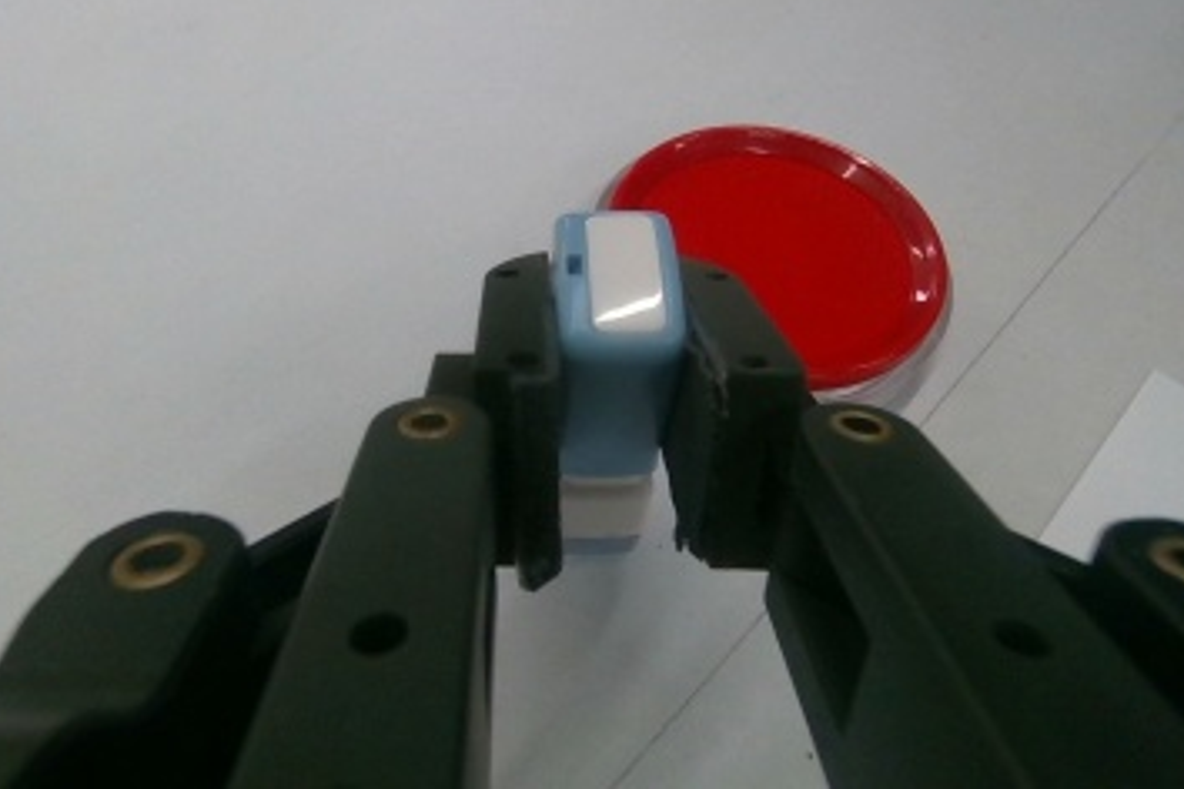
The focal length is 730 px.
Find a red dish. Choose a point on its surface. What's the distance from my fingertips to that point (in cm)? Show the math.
Where the fingertips would meet: pixel (587, 356), depth: about 10.8 cm
Red dish: pixel (784, 208), depth: about 16.7 cm
Ahead = object depth - fingertip depth = 16.7 - 10.8 = 5.9 cm
Right of the fingertips: about 4.8 cm
Down from the fingertips: about -3.7 cm
Total distance = sqrt(ahead^2 + right^2 + down^2) = sqrt(5.9^2 + 4.8^2 + (-3.7)^2) = 8.5 cm
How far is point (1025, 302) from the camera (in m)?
0.171
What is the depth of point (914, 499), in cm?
6.6
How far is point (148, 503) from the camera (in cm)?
13.5
